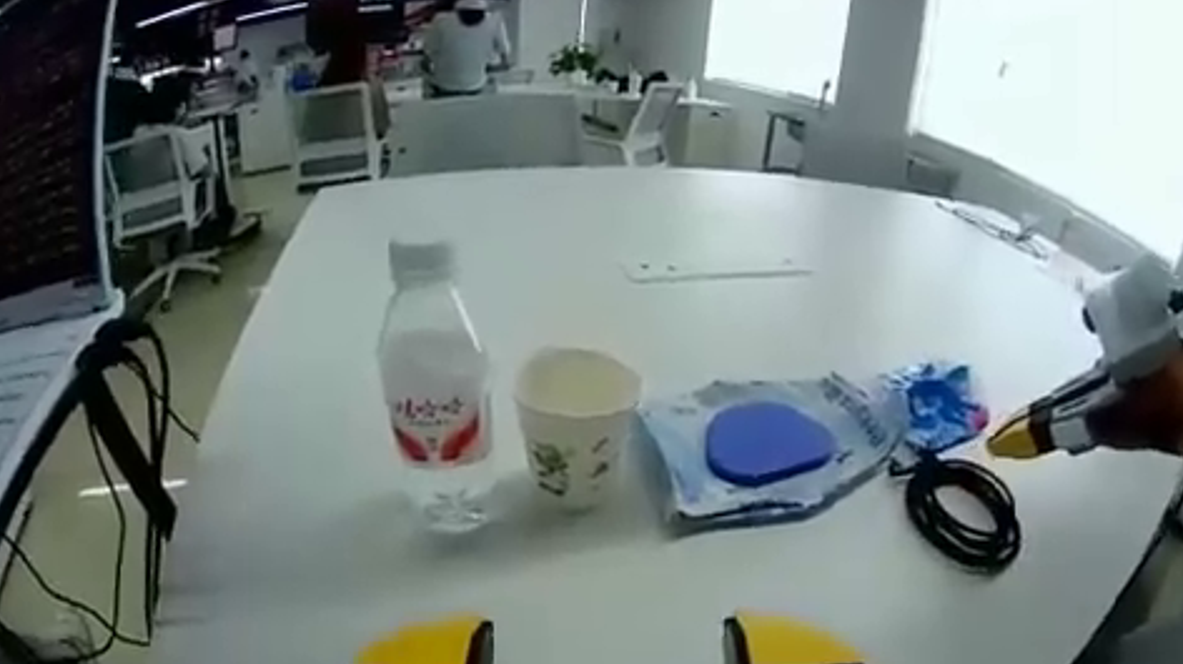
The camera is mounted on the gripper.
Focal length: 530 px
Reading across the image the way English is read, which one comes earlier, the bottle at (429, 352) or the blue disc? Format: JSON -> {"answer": "the bottle"}
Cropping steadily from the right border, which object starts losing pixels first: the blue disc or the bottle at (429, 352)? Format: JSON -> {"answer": "the blue disc"}
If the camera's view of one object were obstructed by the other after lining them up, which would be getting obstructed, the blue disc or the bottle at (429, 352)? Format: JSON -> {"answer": "the blue disc"}
